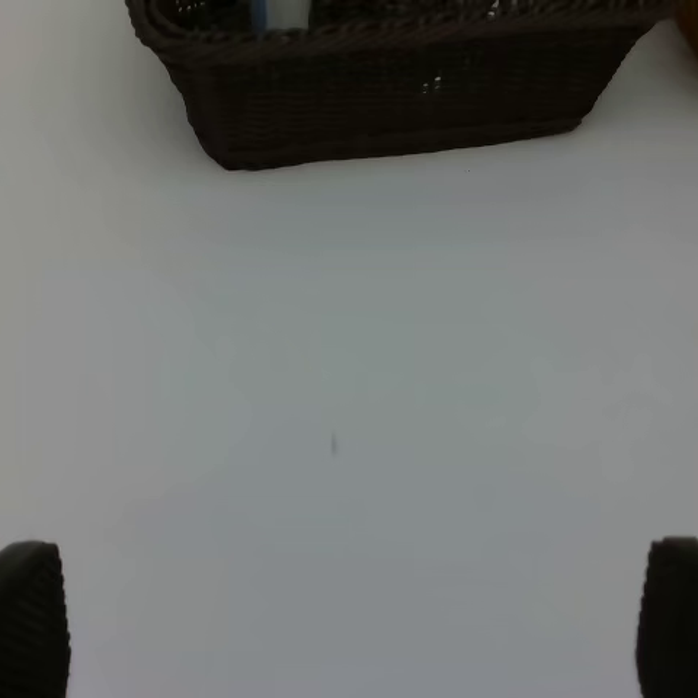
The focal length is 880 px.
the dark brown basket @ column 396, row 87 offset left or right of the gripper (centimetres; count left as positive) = -4
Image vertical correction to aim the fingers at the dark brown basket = up
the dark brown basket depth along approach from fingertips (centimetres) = 41
